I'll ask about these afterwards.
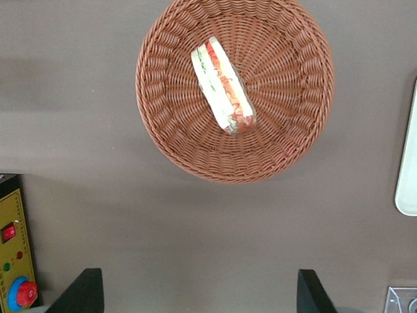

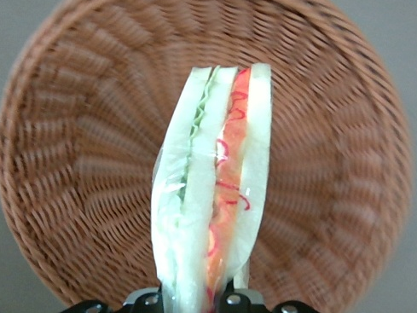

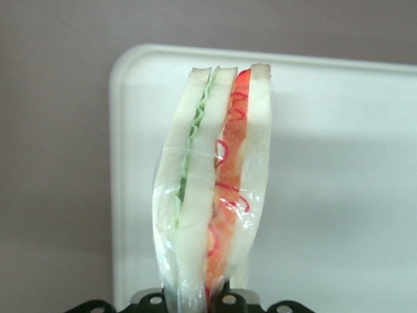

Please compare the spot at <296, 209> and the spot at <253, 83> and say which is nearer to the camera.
the spot at <253, 83>
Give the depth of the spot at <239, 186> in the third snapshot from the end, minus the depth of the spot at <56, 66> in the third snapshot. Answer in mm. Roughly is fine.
311 mm
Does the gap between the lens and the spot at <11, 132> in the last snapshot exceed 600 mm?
no
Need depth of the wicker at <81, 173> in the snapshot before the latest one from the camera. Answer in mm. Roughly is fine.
~284 mm
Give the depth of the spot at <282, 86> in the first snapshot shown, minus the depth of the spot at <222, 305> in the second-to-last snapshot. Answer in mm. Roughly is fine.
414 mm
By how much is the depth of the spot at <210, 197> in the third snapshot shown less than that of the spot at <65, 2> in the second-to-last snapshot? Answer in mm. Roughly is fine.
90 mm
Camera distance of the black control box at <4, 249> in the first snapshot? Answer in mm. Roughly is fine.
~558 mm
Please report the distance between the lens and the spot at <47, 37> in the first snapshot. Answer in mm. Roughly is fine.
~544 mm
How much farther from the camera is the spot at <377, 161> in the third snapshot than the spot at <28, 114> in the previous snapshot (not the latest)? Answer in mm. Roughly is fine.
41 mm
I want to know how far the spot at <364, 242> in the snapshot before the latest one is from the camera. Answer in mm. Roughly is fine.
~237 mm
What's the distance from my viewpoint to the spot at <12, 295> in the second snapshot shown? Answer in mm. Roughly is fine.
~333 mm
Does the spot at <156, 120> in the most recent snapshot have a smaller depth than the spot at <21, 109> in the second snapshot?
no
